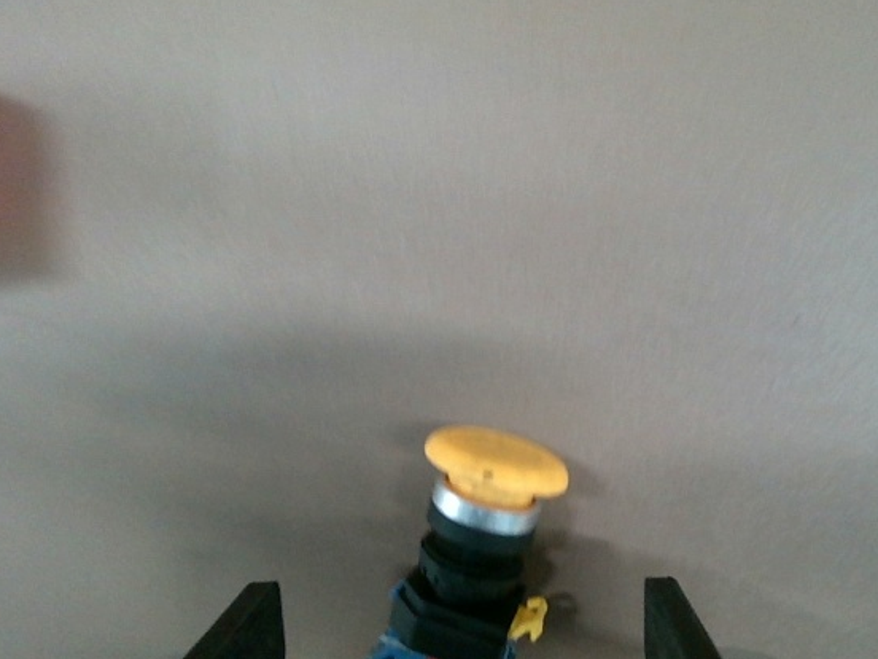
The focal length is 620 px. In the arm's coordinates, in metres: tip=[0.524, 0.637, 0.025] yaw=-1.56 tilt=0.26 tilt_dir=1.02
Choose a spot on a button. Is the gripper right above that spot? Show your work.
Button: pixel (473, 575)
Going straight down, the gripper lands at: (464, 589)
Error right in the picture ~ 0.003 m
Error up in the picture ~ 0.006 m
Picture right, in the arm's axes = (cos(yaw), sin(yaw)) = (cos(-1.56), sin(-1.56)) = (0.011, -1.000)
Picture up, in the arm's axes = (-sin(yaw), cos(yaw)) = (1.000, 0.011)
Move = error right * picture right + error up * picture up = 0.003 * (0.011, -1.000) + 0.006 * (1.000, 0.011) = (0.006, -0.003) m
Target = tip + move = (0.524, 0.637) + (0.006, -0.003) = (0.530, 0.634) m
Distance to move = sqrt(0.006**2 + (-0.003)**2) = 0.007 m
Lined up (within 0.02 m)? 0.007 < 0.02, so yes
